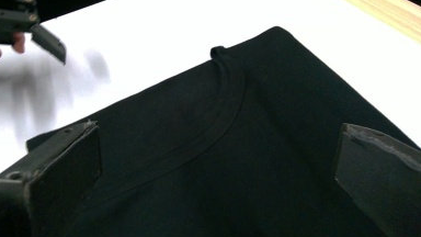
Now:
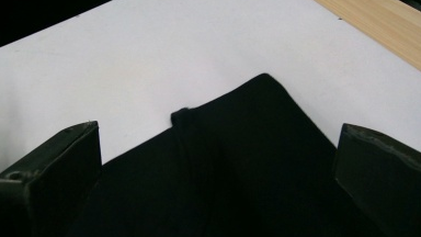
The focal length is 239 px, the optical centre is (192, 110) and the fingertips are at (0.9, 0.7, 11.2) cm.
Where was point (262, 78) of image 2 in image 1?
[275, 30]
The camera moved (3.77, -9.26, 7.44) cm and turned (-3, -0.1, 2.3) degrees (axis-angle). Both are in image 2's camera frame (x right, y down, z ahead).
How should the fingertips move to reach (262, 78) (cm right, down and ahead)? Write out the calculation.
Same point in image 1: (275, 30)
Lens distortion: small
With the camera's turn undone = (275, 30) rotated by (3, 0.1, -2.3) degrees = (274, 12)
Disparity in y = 12 - 78 = -66 px
Pixels from centre = 12 - 110 = -98 px
Depth = (focal length * move down - pixels from centre * move ahead) / disparity = (239 * (-9.26) - (-98) * 7.44) / (-66) = (-2213.14 - (-729.12)) / (-66) = -1484.02 / (-66) = 22.5 cm
Right of the camera = (x - centre x) * depth / focal length = (262 - 192) * 22.5 / 239 = 6.6 cm
Down from the camera = (y - centre y) * depth / focal length = (78 - 110) * 22.5 / 239 = -3.0 cm
From the fingertips = (right, down, depth) - fingertips = (6.6, -3.0, 22.5) - (0.9, 0.7, 11.2) = (5.7, -3.7, 11.3) cm
Between the fingers? no
